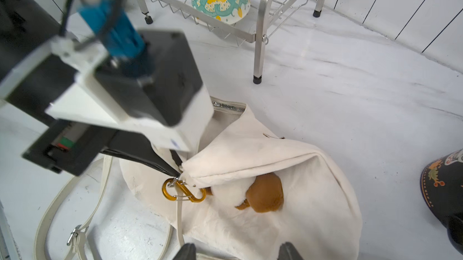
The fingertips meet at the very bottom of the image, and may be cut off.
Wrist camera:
For the fingers to line up with the silver buckle at (75, 231), the hand should shift 22.8 cm left.
The gap between the jaw tips and the gold carabiner is about 12.5 cm.
Looking down the gripper's axis, the fingertips are behind the silver buckle at (75, 231) by 11.9 cm.
